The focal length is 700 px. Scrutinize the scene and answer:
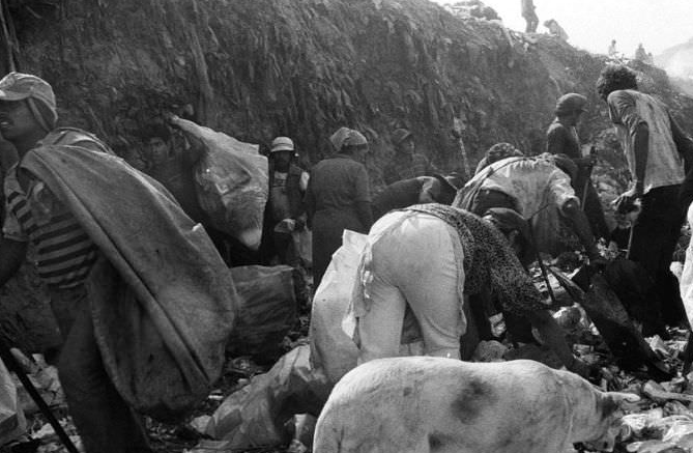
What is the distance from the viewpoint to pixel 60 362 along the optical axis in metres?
2.90

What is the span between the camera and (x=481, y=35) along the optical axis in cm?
1051

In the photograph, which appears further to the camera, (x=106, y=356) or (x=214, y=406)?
(x=214, y=406)

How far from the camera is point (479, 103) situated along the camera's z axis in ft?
31.9

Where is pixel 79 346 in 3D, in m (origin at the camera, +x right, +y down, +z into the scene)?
(-1.12, 0.50, 2.90)

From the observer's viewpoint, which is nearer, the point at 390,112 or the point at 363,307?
the point at 363,307

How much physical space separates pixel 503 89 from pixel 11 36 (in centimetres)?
707

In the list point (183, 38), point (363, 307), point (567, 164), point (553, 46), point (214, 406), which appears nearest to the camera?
point (363, 307)

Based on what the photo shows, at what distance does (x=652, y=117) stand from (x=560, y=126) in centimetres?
101

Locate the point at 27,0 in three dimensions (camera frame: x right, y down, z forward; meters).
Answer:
(-2.53, -1.79, 5.52)

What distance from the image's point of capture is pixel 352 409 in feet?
5.93

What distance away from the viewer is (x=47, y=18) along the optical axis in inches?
223

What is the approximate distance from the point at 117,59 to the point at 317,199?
2352 millimetres

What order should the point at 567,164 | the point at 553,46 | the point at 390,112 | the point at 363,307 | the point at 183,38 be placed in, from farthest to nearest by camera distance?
the point at 553,46 → the point at 390,112 → the point at 183,38 → the point at 567,164 → the point at 363,307

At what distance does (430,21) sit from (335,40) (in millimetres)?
2210

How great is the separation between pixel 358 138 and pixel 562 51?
8.18 m

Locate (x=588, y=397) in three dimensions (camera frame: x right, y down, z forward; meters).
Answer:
(0.70, 0.50, 2.04)

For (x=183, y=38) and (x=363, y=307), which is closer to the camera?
(x=363, y=307)

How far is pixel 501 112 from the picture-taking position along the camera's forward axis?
10.0 meters

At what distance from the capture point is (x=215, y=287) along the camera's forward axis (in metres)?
3.05

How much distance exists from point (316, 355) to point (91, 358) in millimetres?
1002

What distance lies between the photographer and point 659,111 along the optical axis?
5.04 m

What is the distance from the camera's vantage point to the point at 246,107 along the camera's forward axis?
22.3ft
